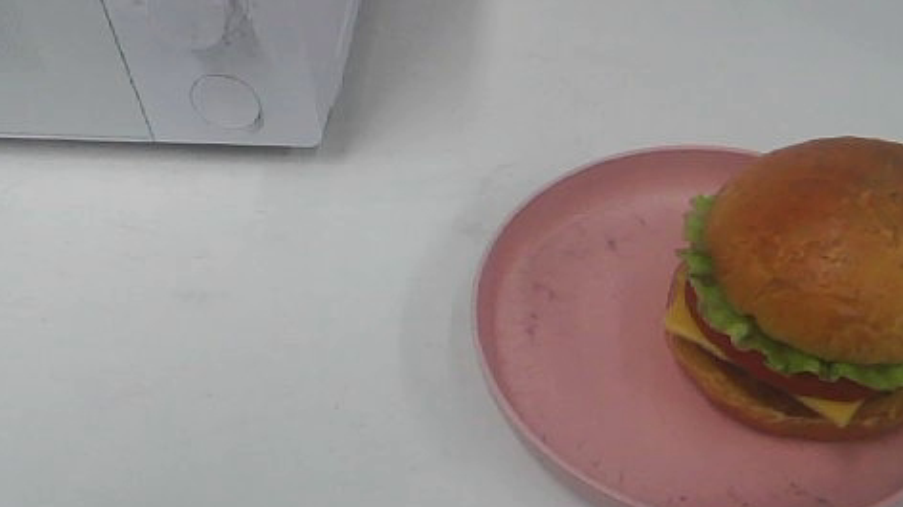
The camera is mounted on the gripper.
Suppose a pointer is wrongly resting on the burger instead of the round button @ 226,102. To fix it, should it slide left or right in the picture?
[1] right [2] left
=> [2]
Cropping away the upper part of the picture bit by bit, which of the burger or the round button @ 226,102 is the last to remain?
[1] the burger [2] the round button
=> [1]
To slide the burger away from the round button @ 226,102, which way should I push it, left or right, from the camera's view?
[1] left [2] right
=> [2]
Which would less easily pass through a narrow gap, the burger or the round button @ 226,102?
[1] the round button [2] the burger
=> [2]
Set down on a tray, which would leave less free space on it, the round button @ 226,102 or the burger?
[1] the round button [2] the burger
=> [2]
